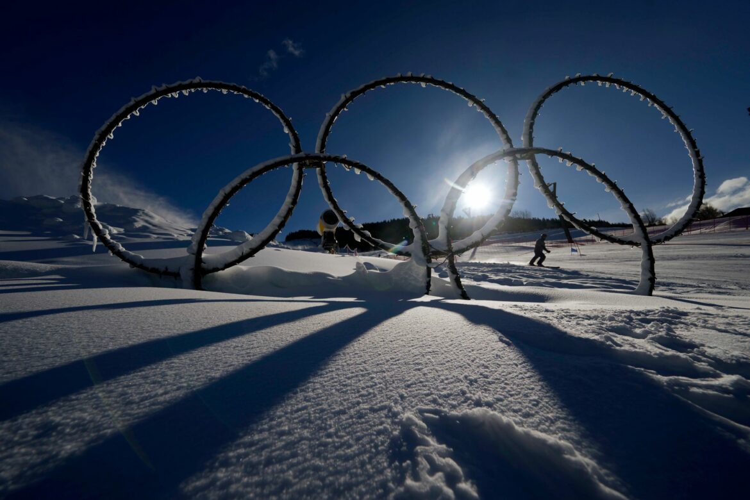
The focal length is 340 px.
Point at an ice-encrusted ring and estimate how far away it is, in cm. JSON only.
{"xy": [263, 238], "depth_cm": 302.6}
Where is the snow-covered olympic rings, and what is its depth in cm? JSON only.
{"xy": [318, 163], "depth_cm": 330.9}
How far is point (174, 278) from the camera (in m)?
2.882
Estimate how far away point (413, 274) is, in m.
3.076
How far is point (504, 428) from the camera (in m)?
0.941
